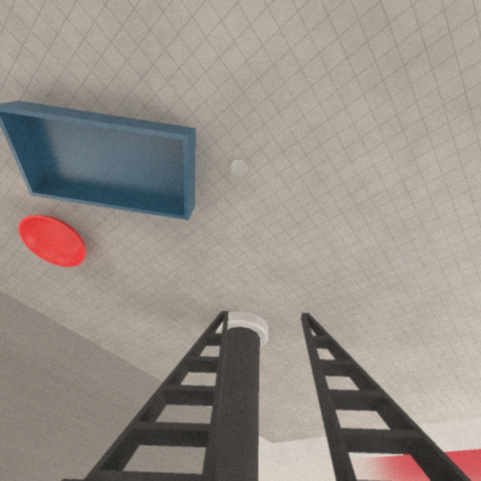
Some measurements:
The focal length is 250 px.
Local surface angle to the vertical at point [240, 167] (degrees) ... 90
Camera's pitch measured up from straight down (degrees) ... 37
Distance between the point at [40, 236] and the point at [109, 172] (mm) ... 164
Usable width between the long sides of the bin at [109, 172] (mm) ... 82
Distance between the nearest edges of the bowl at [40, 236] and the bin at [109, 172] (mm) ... 34
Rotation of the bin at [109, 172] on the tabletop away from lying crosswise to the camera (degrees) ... 7
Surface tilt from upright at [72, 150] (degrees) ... 90
